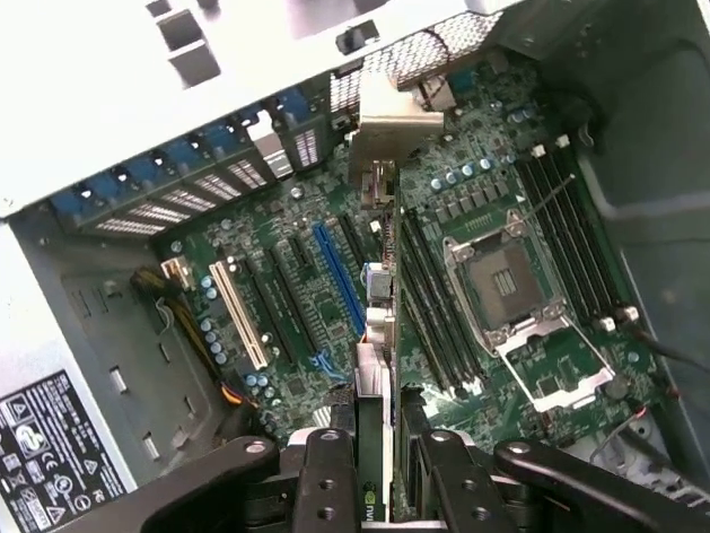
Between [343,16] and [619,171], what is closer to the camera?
[619,171]

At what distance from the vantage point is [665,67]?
0.236 m

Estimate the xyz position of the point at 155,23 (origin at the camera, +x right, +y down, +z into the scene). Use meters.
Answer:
(-0.140, -0.171, 0.311)

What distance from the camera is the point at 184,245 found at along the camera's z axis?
338mm

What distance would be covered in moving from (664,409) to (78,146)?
17.84 inches

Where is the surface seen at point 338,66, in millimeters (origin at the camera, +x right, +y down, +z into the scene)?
(-7, -87, 194)

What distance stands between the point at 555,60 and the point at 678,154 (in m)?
0.108

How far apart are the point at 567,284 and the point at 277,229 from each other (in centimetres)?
23.1

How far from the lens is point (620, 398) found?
1.153 ft

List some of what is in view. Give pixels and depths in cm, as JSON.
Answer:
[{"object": "gpu", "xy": [374, 414], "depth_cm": 13.9}, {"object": "motherboard", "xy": [297, 337], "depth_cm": 34.2}, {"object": "CPU socket", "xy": [506, 279], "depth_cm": 34.9}]

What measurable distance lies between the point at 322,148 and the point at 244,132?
79 millimetres

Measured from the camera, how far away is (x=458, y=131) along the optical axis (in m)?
0.346

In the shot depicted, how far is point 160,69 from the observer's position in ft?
1.137

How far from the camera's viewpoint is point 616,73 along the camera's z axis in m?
0.274

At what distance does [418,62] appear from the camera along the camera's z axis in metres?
0.281

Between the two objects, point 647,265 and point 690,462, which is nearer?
point 647,265

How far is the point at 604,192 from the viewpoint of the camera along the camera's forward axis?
34.0 cm

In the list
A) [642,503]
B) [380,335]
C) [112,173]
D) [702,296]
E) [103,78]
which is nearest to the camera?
[642,503]
